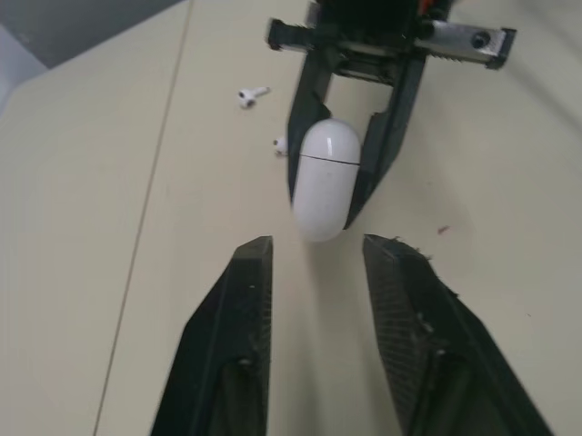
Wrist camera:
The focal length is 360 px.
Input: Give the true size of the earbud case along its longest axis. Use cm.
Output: about 4.6 cm
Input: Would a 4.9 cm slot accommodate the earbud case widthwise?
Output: yep
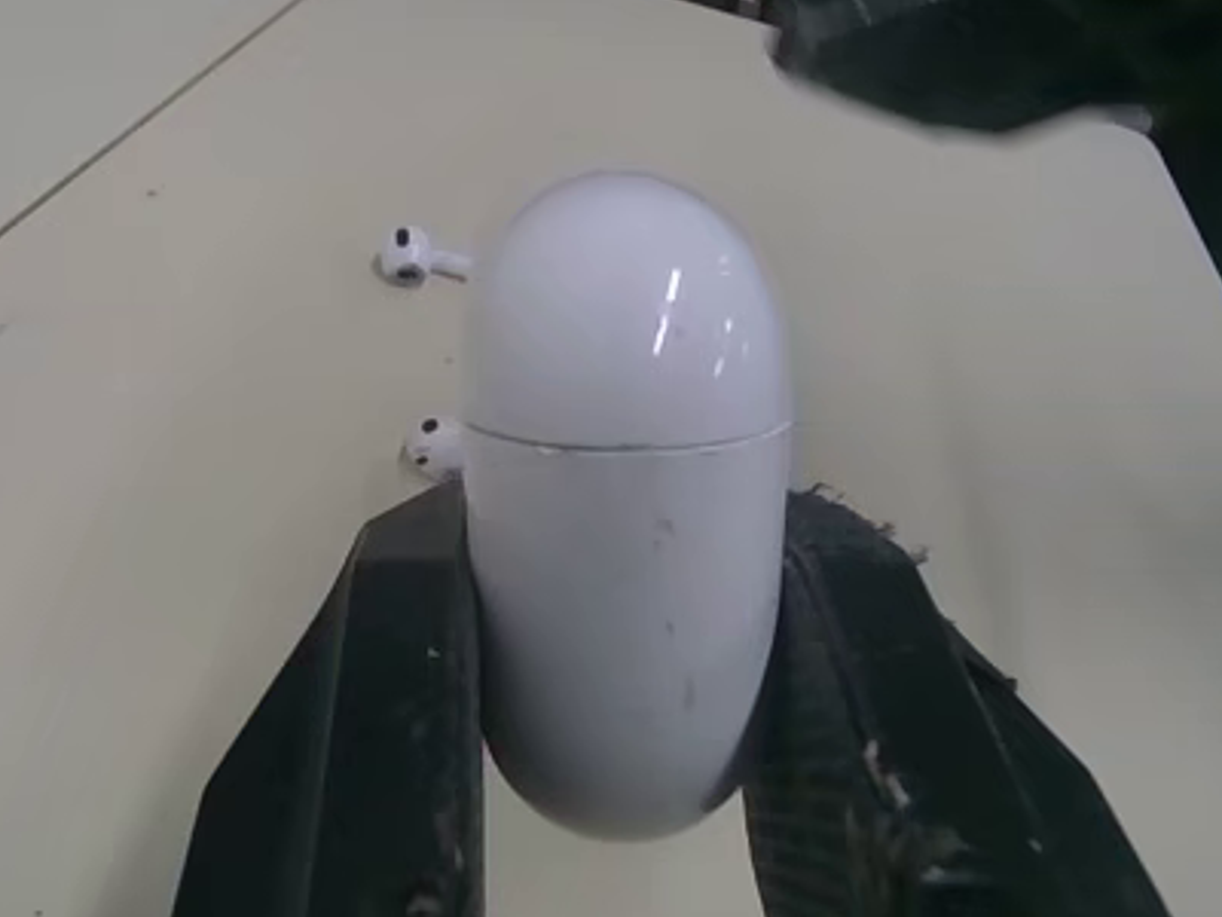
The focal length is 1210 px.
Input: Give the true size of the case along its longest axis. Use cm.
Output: about 4.2 cm
